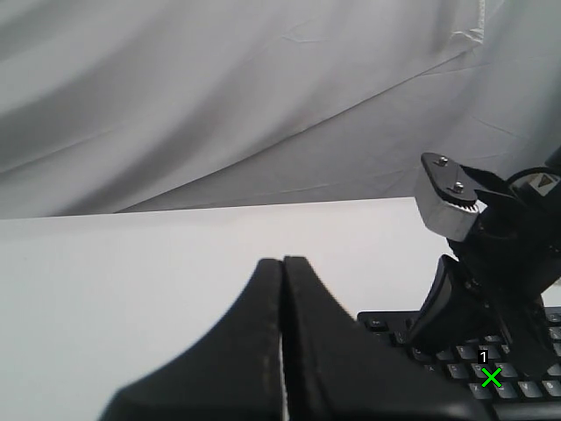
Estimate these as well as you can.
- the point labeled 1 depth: 0.253 m
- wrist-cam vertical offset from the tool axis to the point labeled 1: down: 0.118 m
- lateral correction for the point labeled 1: right
